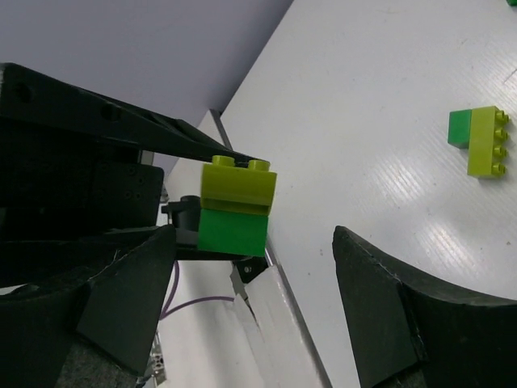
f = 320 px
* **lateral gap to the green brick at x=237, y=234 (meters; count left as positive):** 0.007
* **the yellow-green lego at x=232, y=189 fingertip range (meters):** 0.025
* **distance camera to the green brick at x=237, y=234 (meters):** 0.150
